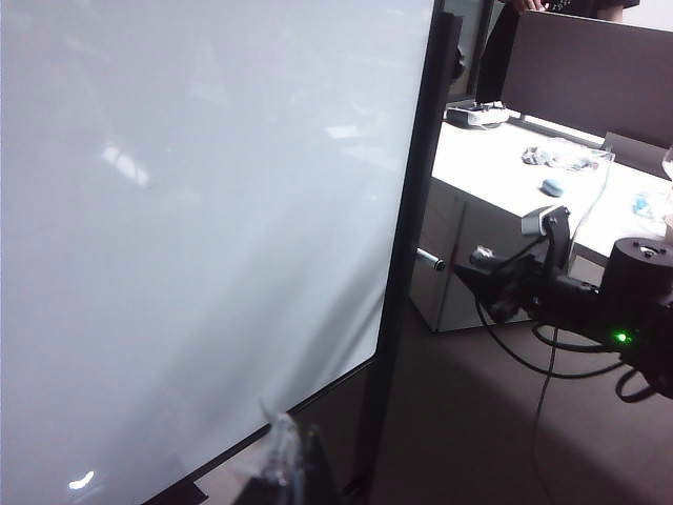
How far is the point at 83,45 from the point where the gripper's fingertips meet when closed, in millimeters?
299

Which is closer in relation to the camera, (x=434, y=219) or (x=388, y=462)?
(x=388, y=462)

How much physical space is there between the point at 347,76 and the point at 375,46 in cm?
4.4

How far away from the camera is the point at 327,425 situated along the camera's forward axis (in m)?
1.473

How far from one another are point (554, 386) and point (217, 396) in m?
1.487

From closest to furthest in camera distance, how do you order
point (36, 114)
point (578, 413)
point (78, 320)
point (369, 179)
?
point (36, 114)
point (78, 320)
point (369, 179)
point (578, 413)

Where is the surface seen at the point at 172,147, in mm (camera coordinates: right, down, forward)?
(-130, -80, 362)

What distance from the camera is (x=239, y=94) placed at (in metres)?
0.382

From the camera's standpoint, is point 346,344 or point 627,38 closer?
point 346,344

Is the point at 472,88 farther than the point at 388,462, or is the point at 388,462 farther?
the point at 472,88

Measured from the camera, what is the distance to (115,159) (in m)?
0.336

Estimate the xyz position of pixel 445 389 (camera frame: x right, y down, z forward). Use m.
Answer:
(0.341, 0.464, 1.632)

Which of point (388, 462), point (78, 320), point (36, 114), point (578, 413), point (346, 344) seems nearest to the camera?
point (36, 114)

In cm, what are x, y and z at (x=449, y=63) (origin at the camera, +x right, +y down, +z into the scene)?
(11.4, -20.9, 52.6)

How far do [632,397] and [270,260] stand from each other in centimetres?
37.6

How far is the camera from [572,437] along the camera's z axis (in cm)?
150.1

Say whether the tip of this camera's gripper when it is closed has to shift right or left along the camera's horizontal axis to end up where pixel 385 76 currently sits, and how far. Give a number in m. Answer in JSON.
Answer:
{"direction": "right", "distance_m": 0.050}

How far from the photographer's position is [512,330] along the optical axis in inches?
75.82

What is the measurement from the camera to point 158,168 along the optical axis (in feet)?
1.185

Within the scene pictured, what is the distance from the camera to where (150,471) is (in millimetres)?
499

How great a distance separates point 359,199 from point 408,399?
1.186 m

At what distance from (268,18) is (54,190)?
0.661 feet

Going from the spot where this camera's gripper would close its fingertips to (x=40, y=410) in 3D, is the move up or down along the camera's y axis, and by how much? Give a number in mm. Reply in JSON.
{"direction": "down", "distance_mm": 87}

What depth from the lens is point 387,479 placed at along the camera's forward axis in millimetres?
1336

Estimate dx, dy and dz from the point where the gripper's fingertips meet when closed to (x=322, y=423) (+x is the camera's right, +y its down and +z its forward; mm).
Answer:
(-62, 487, 1384)

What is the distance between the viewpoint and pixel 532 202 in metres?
1.121

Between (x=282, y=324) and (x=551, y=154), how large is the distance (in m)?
1.142
